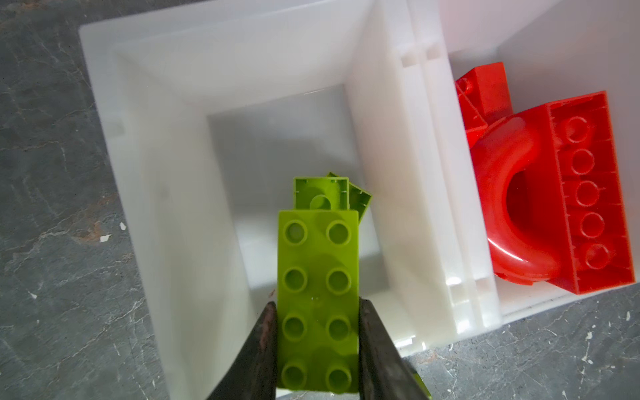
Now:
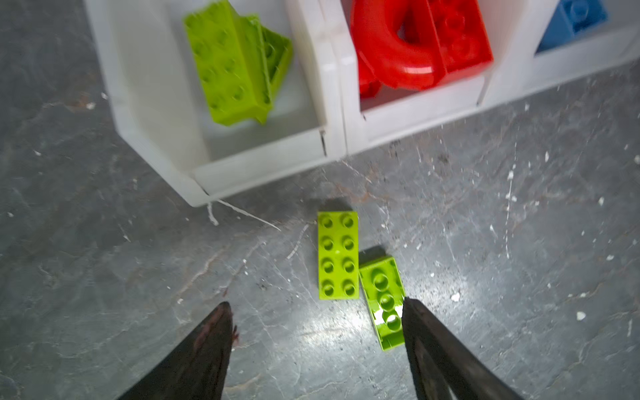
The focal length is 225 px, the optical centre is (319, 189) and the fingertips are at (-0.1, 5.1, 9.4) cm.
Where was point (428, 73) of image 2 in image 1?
[546, 273]
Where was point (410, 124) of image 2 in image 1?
[510, 313]
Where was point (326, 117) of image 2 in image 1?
[429, 333]
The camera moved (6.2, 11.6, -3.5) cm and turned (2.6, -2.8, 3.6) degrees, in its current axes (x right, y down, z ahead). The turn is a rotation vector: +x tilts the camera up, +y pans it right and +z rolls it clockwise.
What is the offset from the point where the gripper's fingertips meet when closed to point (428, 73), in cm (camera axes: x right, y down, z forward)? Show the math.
In image 1: (546, 273)
Lens distortion: small
With the camera's turn undone = (546, 273) rotated by (-2.6, 2.8, -3.6) degrees = (579, 274)
Parallax in y = 274 - 73 = 201 px
Pixels from centre = 274 - 189 = 85 px
Depth = (focal length × move down - pixels from centre × move ahead) / parallax = (225 × 11.6 - 85 × (-3.5)) / 201 = (2610 - (-297.5)) / 201 = 2907.5 / 201 = 14.5 cm
Right of the camera ≈ 7.1 cm
Down from the camera ≈ -7.0 cm
Offset = (right, down, depth) - fingertips = (7.1, -7.0, 14.5) - (-0.1, 5.1, 9.4) = (7.2, -12.1, 5.1) cm
Between the fingers? no
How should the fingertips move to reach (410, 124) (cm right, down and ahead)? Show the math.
In image 1: (510, 313)
Lens distortion: small
With the camera's turn undone = (510, 313) rotated by (-2.6, 2.8, -3.6) degrees = (544, 319)
Parallax in y = 319 - 124 = 195 px
Pixels from centre = 319 - 189 = 130 px
Depth = (focal length × move down - pixels from centre × move ahead) / parallax = (225 × 11.6 - 130 × (-3.5)) / 195 = (2610 - (-455)) / 195 = 3065 / 195 = 15.7 cm
Right of the camera ≈ 6.4 cm
Down from the camera ≈ -4.2 cm
Offset = (right, down, depth) - fingertips = (6.4, -4.2, 15.7) - (-0.1, 5.1, 9.4) = (6.5, -9.3, 6.3) cm
Between the fingers? no
